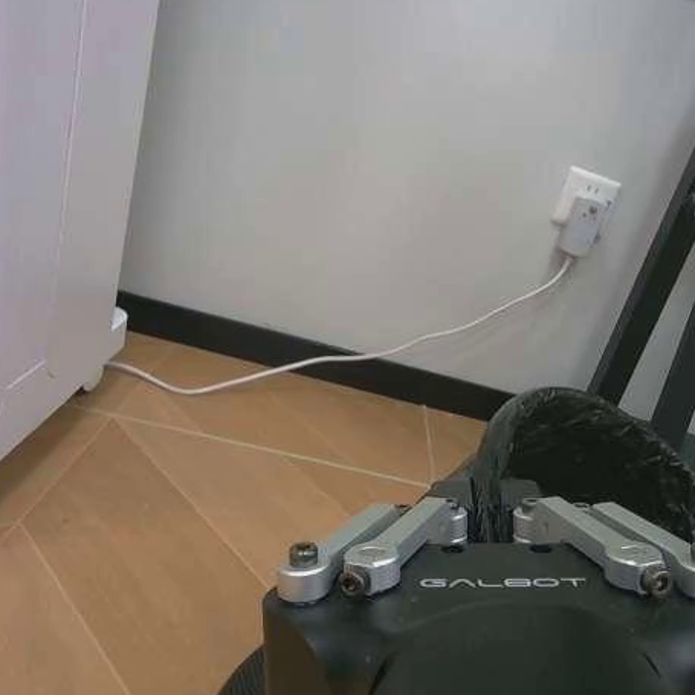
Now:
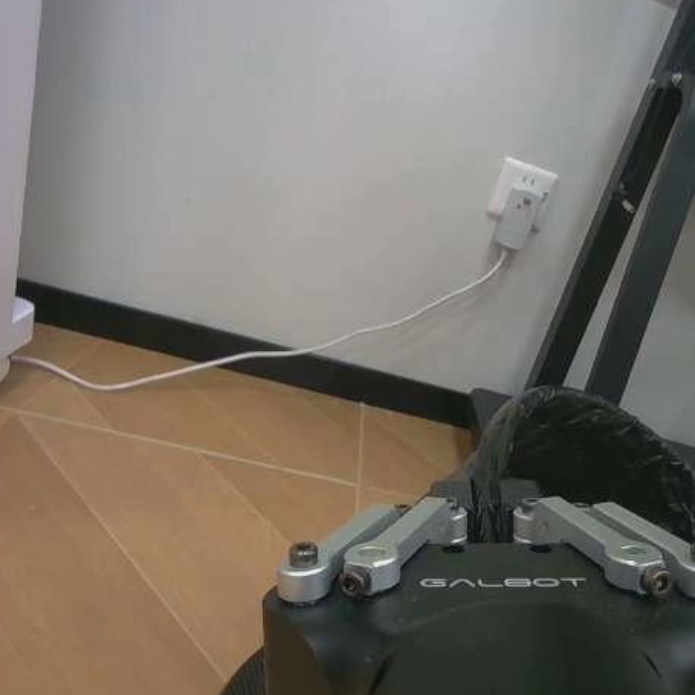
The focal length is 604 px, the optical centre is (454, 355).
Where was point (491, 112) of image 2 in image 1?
[558, 123]
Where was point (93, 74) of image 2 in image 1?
[178, 89]
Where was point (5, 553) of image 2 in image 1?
[129, 551]
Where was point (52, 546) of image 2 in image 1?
[169, 544]
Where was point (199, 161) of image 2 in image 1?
[275, 172]
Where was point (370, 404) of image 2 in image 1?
[432, 406]
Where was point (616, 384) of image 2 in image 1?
[691, 394]
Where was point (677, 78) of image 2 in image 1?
out of view
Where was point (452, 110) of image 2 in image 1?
[521, 122]
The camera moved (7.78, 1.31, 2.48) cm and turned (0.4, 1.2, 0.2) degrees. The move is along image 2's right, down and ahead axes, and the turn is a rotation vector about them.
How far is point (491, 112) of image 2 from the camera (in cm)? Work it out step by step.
In image 1: (558, 123)
Lens distortion: small
Corrected for the turn = (558, 123) rotated by (-0.4, -1.2, -0.2) degrees = (544, 128)
Parallax in x = 544 − 491 = 53 px
Pixels from centre = 544 − 454 = 90 px
Depth = (focal length × move right − pixels from centre × move ahead) / parallax = (604 × 7.78 − 90 × 2.48) / 53 = (4699.12 − 223.2) / 53 = 4475.92 / 53 = 84.5 cm
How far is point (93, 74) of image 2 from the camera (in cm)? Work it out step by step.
In image 1: (178, 89)
Lens distortion: small
Corrected for the turn = (178, 89) rotated by (-0.4, -1.2, -0.2) degrees = (163, 92)
Parallax in x = 163 − 93 = 70 px
Pixels from centre = 163 − 454 = -291 px
Depth = (focal length × move right − pixels from centre × move ahead) / parallax = (604 × 7.78 − (-291) × 2.48) / 70 = (4699.12 − (-721.68)) / 70 = 5420.8 / 70 = 77.4 cm
